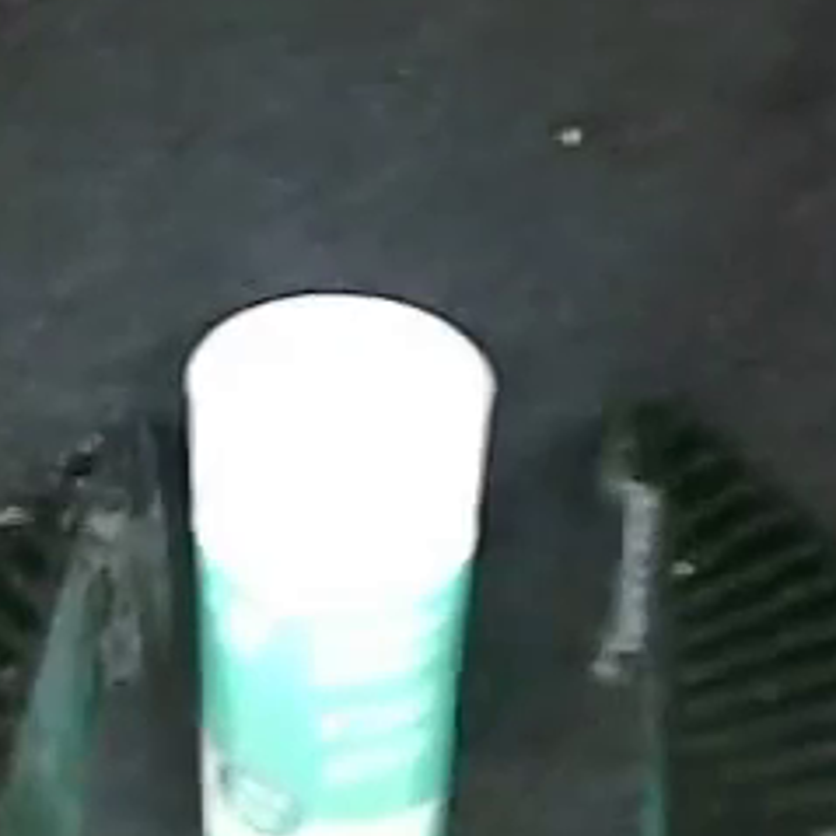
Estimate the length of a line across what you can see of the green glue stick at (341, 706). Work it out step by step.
Real size: about 1.9 cm
Edges: (204, 706), (452, 706)
Size in the image = 452 - 204 = 248 px
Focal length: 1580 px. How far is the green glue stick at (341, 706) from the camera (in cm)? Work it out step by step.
Depth = focal length * real size / size in the image = 1580 * 1.9 / 248 = 12.1 cm
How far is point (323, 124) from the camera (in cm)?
11.0
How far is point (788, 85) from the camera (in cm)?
10.6
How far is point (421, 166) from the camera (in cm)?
11.1
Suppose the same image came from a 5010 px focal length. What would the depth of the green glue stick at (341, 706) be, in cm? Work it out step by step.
Depth = focal length * real size / size in the image = 5010 * 1.9 / 248 = 38.4 cm
